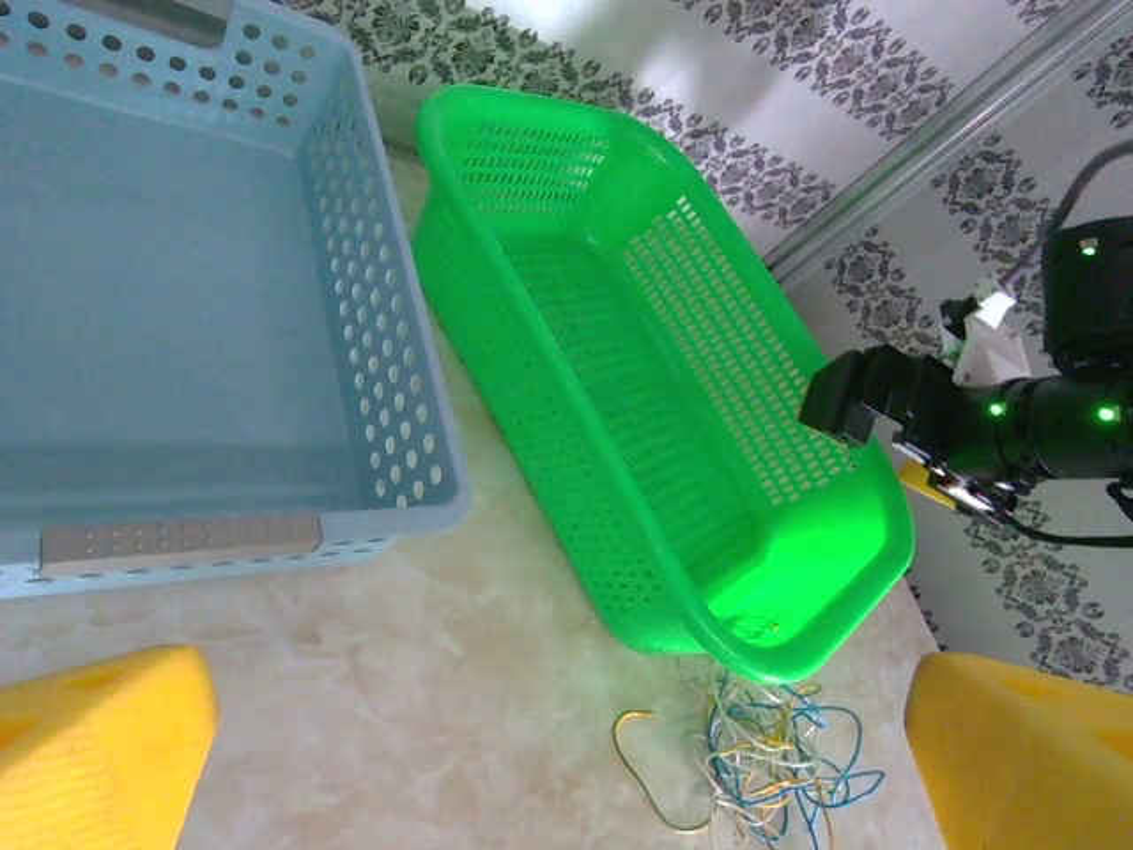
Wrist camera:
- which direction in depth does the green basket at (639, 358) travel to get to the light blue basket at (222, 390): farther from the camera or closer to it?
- Closer
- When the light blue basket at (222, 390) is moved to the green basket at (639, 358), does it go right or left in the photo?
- Right
